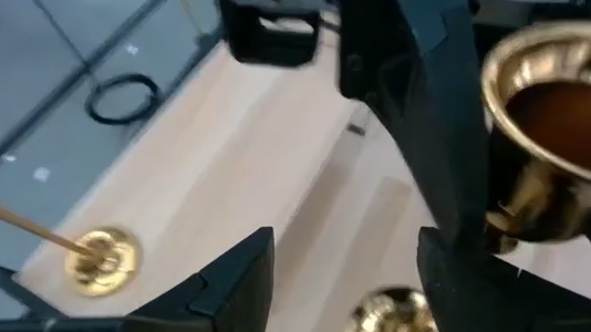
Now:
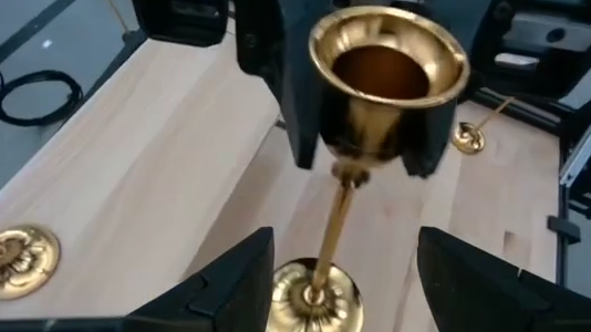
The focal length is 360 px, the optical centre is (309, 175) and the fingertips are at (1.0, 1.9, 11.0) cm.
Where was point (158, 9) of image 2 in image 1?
[249, 31]
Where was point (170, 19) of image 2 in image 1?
[260, 39]
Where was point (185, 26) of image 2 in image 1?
[275, 45]
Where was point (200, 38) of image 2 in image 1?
[291, 57]
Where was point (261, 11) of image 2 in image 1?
[372, 28]
